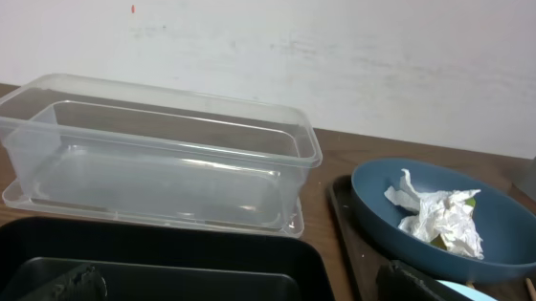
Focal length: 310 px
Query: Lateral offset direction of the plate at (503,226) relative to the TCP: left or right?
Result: right
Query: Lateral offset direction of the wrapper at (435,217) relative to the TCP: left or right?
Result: right
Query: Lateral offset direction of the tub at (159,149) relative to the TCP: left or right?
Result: left
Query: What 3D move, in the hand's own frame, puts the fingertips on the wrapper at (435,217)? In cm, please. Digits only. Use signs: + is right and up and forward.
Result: (21, -12, 21)
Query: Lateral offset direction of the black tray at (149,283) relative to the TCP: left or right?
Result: left
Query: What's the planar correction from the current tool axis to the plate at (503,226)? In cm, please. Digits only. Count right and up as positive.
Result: (31, -15)
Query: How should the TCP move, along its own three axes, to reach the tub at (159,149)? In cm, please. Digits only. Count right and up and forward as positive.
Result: (-7, -4, 19)
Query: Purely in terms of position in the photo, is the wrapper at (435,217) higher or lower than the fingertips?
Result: higher
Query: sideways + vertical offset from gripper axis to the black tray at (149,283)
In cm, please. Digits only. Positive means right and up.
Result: (-8, -14)
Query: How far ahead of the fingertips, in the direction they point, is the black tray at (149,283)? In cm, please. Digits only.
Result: 13
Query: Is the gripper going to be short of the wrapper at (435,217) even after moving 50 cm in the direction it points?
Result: nope
